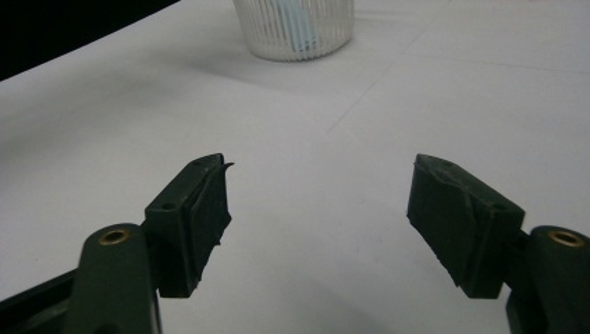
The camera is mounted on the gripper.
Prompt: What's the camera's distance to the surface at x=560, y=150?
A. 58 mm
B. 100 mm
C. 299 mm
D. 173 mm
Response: D.

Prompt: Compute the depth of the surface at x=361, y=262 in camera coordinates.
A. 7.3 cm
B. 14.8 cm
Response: B.

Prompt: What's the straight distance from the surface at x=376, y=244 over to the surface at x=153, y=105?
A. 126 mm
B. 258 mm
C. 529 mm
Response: B.

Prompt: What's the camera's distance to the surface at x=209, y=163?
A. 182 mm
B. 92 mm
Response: B.

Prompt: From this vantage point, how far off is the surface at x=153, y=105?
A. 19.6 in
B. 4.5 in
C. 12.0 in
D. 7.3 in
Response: C.

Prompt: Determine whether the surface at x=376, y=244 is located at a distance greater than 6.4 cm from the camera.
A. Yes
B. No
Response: A.

